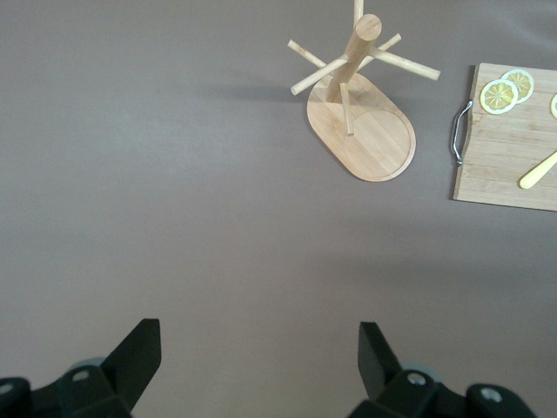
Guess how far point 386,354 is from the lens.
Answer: Estimated at 0.119 meters.
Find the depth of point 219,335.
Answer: Looks like 0.660 meters.
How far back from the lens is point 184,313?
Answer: 0.656 meters from the camera.
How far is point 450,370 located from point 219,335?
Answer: Just about 0.459 meters.
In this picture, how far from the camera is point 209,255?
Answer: Roughly 0.642 meters from the viewpoint.
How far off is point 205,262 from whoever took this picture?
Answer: 0.644 meters, roughly.
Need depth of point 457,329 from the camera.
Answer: It's about 0.648 meters away.
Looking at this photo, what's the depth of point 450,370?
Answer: 0.658 meters.
